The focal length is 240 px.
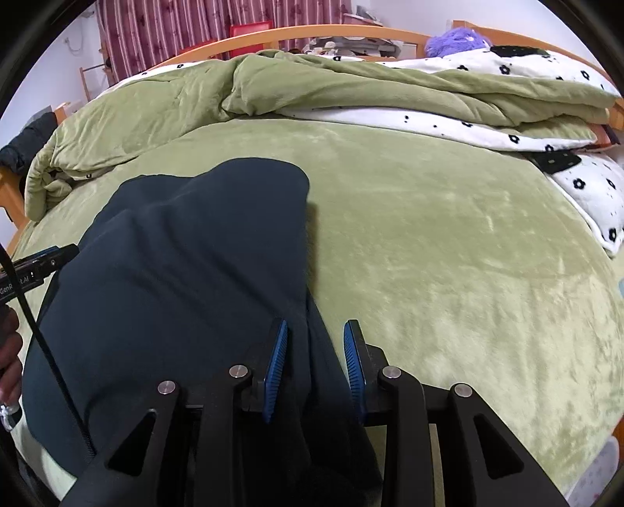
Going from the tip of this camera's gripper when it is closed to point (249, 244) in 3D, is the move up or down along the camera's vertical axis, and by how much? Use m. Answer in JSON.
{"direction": "up", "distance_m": 0.051}

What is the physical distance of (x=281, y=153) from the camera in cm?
31.7

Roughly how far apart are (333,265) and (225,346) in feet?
0.328

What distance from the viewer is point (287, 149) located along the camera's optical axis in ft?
1.062

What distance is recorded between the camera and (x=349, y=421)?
105 mm

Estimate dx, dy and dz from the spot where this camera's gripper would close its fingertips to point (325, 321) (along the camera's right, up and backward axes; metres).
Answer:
(0.004, 0.000, -0.026)

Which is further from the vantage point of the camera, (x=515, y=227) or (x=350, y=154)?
(x=350, y=154)

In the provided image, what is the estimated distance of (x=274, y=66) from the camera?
1.263ft

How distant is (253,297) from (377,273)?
0.092m

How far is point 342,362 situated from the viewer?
136 millimetres

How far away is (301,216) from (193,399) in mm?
141

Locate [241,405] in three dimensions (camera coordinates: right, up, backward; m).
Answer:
(-0.024, -0.045, -0.065)

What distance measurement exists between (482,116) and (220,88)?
582 millimetres

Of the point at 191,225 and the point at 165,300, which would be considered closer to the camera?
the point at 165,300

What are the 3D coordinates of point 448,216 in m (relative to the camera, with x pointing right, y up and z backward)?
(0.131, 0.049, -0.211)

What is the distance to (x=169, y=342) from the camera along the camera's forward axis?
0.112 metres

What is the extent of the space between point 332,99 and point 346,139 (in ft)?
0.372

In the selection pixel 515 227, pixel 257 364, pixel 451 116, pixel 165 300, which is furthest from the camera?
pixel 451 116

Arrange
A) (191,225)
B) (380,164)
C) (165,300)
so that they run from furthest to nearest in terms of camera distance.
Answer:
1. (380,164)
2. (191,225)
3. (165,300)

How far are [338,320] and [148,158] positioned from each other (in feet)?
1.799

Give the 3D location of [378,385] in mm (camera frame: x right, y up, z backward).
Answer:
(22, -42, -75)

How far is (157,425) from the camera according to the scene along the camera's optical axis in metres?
0.047

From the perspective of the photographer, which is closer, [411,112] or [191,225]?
[191,225]

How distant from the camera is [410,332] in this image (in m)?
0.146

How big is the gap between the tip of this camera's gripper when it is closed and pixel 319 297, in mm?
41

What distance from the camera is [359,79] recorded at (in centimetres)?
34.5

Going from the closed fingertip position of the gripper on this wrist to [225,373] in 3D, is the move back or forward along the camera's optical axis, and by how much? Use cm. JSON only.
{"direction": "back", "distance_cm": 5.4}
